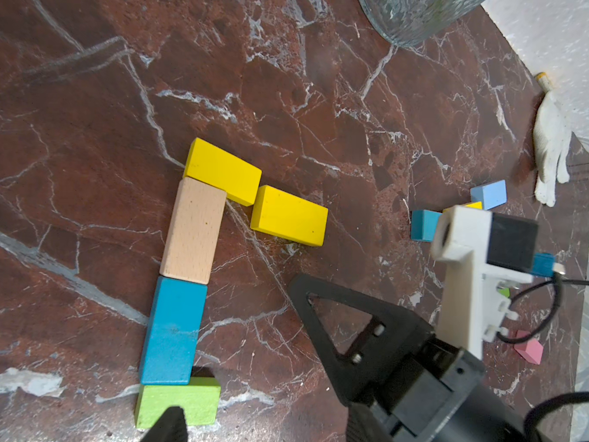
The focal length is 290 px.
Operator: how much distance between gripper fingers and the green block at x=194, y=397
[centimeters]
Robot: The gap is 11.1 centimetres.
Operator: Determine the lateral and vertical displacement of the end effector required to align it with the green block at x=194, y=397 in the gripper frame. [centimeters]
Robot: The sideways and vertical offset from the gripper's axis to the green block at x=194, y=397 is 4.7 centimetres left and 7.4 centimetres down.
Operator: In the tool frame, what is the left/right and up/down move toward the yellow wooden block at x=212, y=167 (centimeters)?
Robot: The offset is 3.6 centimetres left and 5.0 centimetres up.
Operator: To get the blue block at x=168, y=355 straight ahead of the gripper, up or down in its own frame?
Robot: For pointing at the blue block at x=168, y=355, the required vertical shift in the tool frame is down.
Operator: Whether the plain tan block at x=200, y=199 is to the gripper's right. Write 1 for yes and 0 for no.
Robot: 0
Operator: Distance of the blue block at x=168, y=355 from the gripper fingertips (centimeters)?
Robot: The fingertips are 10.3 centimetres from the blue block at x=168, y=355.
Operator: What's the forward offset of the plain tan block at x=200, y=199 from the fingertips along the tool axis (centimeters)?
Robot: 12.0 centimetres in the pointing direction.
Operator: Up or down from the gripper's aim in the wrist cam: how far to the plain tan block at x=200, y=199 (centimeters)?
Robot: It's 3.3 centimetres up.
